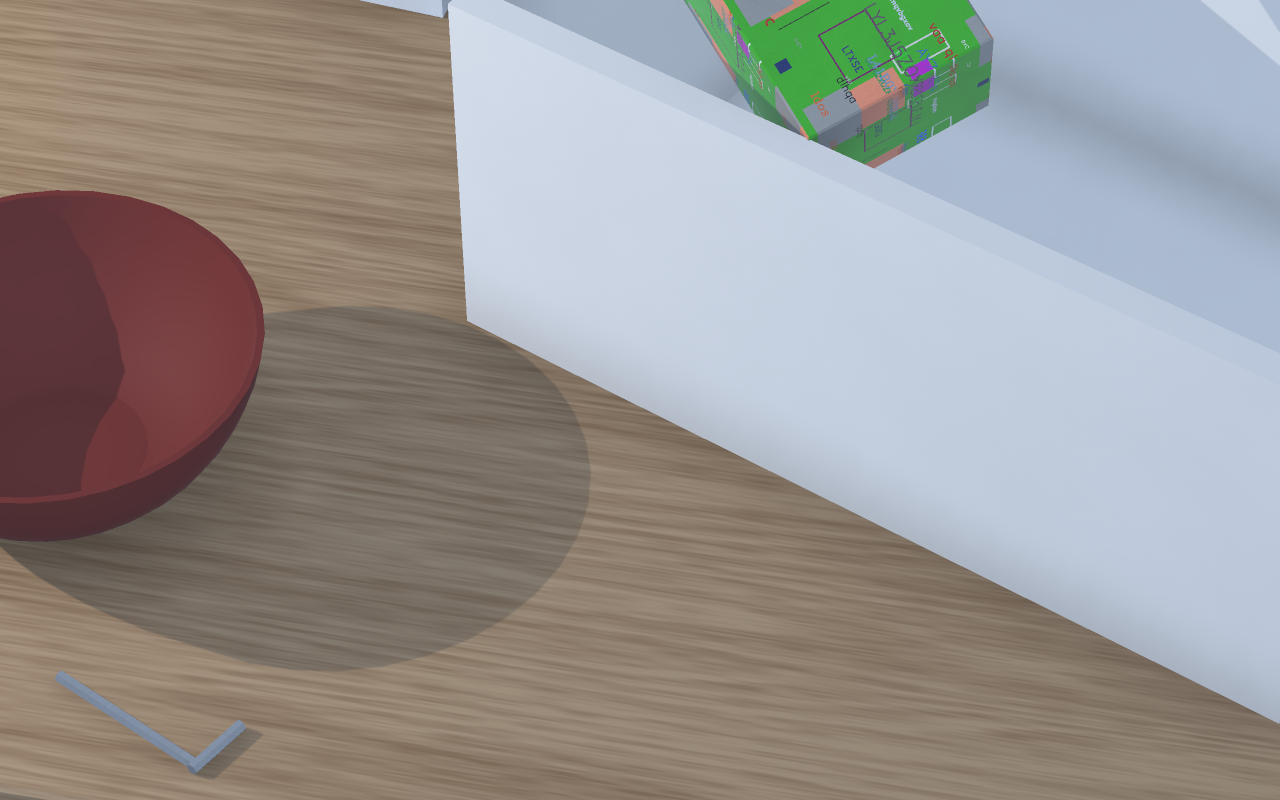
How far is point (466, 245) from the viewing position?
1699mm

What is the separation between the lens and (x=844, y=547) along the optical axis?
1.640 metres

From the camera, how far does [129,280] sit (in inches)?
67.06

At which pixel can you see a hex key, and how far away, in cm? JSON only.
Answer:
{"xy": [150, 733], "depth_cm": 157.3}

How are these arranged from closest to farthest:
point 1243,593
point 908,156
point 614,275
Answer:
point 1243,593 < point 614,275 < point 908,156

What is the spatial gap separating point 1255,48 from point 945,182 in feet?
0.479

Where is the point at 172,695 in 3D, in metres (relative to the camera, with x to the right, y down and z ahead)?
(-0.177, 0.112, 1.592)

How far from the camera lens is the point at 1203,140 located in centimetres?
177.2

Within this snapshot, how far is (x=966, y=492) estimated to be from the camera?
63.10 inches

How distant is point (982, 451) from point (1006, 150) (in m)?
0.249

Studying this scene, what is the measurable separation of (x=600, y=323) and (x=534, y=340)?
44 millimetres

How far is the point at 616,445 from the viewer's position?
66.17 inches

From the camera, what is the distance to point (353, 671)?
5.247 feet

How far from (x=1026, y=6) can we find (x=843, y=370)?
257 millimetres

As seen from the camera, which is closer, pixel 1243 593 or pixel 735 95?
pixel 1243 593

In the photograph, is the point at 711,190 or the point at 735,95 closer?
the point at 711,190

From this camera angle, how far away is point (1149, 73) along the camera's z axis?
5.798ft

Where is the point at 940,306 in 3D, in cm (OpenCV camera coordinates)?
(11.0, -3.4, 154.5)
